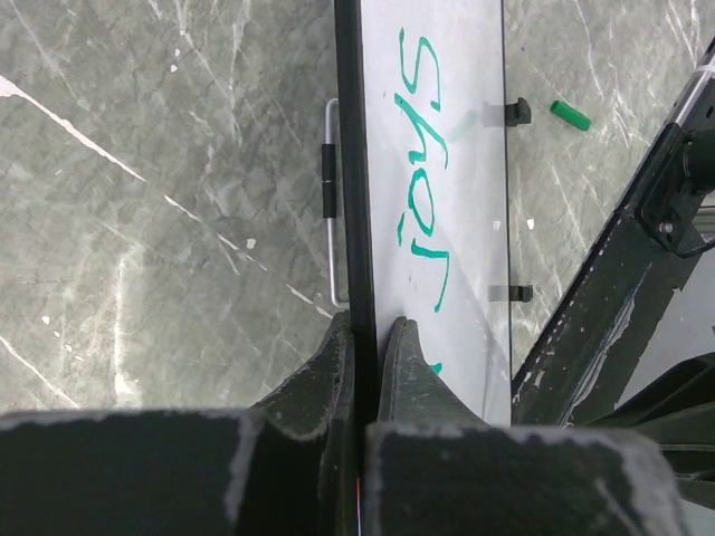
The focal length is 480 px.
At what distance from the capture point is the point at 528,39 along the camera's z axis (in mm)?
414

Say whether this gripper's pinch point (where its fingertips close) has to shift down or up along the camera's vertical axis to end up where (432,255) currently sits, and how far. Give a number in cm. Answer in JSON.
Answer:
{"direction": "up", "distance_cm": 2.3}

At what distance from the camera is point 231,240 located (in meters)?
0.336

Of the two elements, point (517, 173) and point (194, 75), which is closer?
point (194, 75)

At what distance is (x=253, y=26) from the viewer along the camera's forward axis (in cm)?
33.4

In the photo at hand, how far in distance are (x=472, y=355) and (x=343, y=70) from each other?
166mm

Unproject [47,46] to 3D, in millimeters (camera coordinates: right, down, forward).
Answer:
(-179, -129, 296)

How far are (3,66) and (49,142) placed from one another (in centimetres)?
4.5

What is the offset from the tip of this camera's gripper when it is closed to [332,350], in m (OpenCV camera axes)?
(-0.013, 0.001, -0.036)

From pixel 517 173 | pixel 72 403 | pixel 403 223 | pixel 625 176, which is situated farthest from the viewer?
pixel 625 176

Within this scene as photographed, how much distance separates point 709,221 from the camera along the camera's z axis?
493mm

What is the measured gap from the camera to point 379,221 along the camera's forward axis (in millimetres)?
129

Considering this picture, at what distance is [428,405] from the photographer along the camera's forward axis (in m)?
0.082

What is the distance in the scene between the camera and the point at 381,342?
4.88 inches

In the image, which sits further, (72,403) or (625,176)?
(625,176)

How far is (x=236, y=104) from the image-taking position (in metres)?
0.333

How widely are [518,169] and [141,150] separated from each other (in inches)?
11.65

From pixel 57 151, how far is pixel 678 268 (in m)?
0.562

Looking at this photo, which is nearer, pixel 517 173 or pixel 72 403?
pixel 72 403

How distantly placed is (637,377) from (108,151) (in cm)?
51.0

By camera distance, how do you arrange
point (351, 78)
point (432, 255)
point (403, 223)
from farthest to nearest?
1. point (432, 255)
2. point (403, 223)
3. point (351, 78)

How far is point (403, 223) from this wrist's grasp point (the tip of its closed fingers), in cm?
3.3

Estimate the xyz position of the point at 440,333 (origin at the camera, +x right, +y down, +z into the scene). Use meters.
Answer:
(0.033, 0.026, 0.188)

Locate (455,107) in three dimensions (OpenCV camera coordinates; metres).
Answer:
(0.044, -0.072, 0.213)

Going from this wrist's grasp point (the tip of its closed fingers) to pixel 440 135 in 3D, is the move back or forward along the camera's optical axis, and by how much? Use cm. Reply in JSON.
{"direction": "forward", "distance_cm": 4.2}

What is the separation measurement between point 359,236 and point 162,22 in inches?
10.69

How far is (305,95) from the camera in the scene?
0.348m
